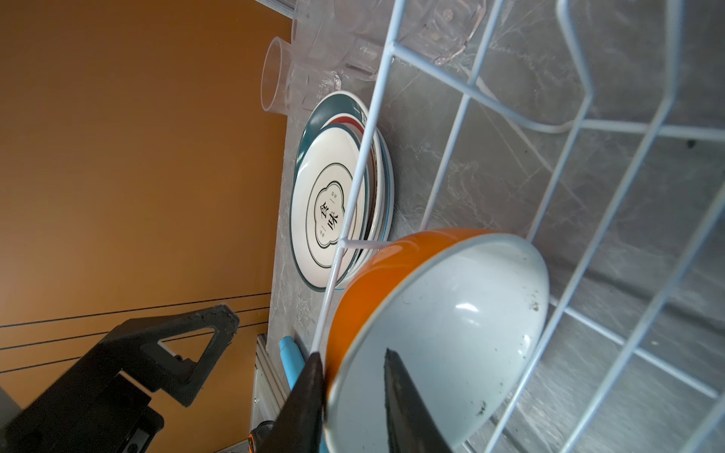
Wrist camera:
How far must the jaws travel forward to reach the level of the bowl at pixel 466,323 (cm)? approximately 3.8 cm
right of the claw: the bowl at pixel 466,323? yep
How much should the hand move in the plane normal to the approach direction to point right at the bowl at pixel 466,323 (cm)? 6.3 cm right; 2.2 cm down
